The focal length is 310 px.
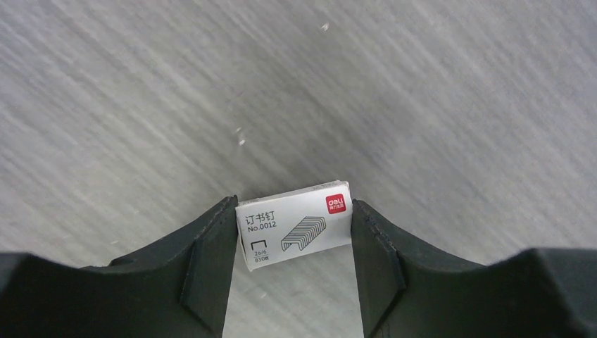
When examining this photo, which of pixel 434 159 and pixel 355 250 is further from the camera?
pixel 434 159

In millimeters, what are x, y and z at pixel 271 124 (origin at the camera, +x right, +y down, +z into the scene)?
(-14, -24, 154)

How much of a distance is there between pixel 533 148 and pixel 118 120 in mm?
221

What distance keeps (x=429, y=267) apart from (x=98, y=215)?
153 millimetres

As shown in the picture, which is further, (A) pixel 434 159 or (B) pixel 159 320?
(A) pixel 434 159

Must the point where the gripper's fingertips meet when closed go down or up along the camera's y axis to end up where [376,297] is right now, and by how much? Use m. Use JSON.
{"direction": "down", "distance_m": 0.023}

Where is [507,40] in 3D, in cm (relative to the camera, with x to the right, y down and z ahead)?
(11.3, -7.0, 16.2)

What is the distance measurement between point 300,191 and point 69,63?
0.126 meters

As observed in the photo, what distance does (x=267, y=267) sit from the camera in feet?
0.527

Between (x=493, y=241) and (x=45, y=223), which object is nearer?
(x=45, y=223)

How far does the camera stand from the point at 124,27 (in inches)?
5.66

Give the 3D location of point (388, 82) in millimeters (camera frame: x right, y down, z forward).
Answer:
(47, -46, 158)

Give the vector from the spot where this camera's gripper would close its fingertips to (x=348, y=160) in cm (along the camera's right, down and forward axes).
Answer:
(2.9, -2.3, 1.0)

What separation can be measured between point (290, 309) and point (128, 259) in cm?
10.8

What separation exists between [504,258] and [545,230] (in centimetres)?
2.9

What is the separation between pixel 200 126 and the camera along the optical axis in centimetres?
15.1

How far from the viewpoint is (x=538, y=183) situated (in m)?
0.171

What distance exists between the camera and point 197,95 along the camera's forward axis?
0.491 feet

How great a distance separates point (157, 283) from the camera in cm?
6.3

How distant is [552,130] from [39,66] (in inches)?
10.54

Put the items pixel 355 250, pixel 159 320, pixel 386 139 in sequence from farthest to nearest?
pixel 386 139 → pixel 355 250 → pixel 159 320

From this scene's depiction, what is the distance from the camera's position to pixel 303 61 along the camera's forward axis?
153mm

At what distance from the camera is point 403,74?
0.520ft

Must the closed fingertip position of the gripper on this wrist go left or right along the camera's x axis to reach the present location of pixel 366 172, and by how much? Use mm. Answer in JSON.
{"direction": "right", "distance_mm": 38}

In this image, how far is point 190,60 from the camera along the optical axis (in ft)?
0.485

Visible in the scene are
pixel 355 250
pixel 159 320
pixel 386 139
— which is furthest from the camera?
pixel 386 139

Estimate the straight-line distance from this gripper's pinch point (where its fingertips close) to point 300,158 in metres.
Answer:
0.026
